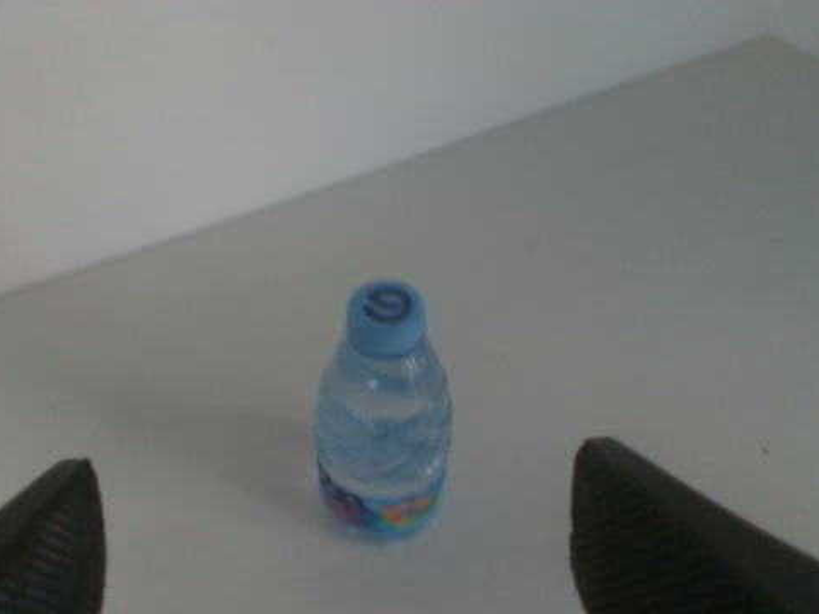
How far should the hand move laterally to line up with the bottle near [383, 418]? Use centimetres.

Maybe 2.3 cm to the right.

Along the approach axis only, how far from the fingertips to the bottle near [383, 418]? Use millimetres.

Something like 182 mm.

